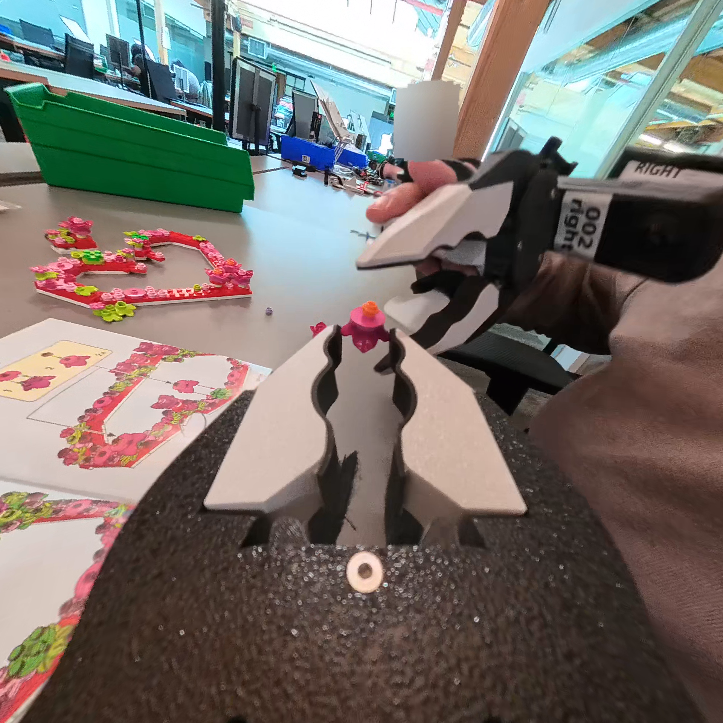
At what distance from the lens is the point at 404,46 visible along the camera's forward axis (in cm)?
484.8

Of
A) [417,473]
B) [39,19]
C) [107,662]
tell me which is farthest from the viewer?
[39,19]

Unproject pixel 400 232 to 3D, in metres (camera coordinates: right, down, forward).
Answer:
(0.016, -0.054, 0.128)

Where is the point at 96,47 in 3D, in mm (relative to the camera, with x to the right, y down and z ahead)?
(-3700, -4389, 4242)

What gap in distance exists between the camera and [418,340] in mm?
169

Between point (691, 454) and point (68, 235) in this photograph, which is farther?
point (68, 235)

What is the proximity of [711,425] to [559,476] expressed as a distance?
13.4cm

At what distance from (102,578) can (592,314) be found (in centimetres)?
41.0

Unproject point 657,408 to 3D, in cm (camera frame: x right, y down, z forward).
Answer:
(15.8, 2.5, 16.2)

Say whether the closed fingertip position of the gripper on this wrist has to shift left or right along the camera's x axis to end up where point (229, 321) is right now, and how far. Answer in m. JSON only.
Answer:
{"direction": "left", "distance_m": 0.127}

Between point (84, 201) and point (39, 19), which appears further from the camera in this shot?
point (39, 19)

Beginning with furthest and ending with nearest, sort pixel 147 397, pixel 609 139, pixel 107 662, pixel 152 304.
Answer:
pixel 609 139
pixel 152 304
pixel 147 397
pixel 107 662

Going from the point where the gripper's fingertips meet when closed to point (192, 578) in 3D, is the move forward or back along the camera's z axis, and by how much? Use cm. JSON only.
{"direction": "back", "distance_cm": 10.3}

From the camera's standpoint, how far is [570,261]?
0.32 meters

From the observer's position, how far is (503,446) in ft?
0.25

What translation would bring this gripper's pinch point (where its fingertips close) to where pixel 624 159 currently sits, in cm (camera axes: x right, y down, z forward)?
(61.0, -45.4, 55.2)

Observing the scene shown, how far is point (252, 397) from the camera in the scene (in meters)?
0.09

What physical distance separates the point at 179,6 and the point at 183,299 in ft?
23.75

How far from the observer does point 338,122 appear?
184.5 centimetres

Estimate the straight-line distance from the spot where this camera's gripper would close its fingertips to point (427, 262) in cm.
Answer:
9.8

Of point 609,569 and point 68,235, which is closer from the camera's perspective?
point 609,569

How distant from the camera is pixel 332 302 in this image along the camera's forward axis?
38.2 cm

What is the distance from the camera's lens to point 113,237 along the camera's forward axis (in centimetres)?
36.3

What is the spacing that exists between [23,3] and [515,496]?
724.0 cm

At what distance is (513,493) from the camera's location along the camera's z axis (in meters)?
0.07

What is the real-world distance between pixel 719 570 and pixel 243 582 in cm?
17.0

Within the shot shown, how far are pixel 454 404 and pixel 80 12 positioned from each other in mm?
7237
